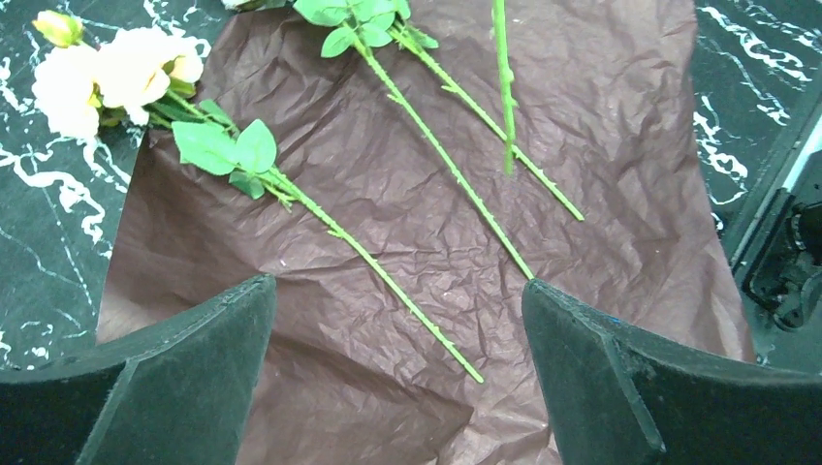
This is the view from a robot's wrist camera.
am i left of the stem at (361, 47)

No.

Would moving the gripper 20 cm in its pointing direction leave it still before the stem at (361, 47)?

Yes.

